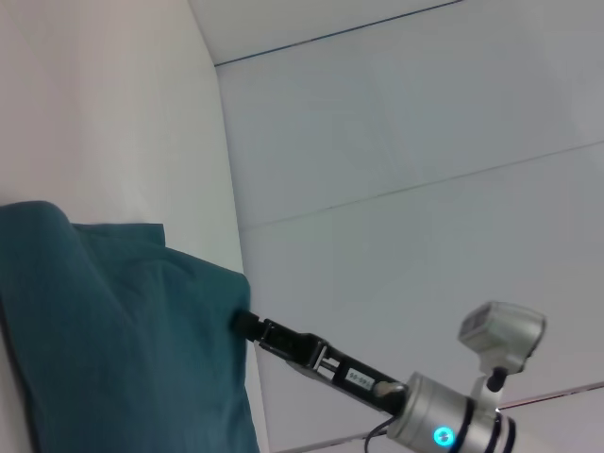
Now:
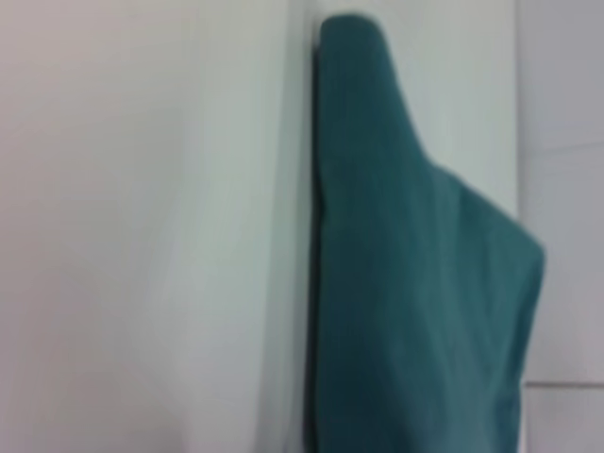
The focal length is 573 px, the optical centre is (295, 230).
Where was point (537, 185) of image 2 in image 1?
[267, 253]
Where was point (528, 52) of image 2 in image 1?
[245, 129]
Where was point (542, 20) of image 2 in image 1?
[254, 100]
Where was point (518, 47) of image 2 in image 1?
[236, 124]
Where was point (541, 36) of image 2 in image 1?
[255, 114]
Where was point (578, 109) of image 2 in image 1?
[293, 180]
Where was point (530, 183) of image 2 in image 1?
[261, 252]
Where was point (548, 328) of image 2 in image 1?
[291, 393]
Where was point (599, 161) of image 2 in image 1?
[316, 226]
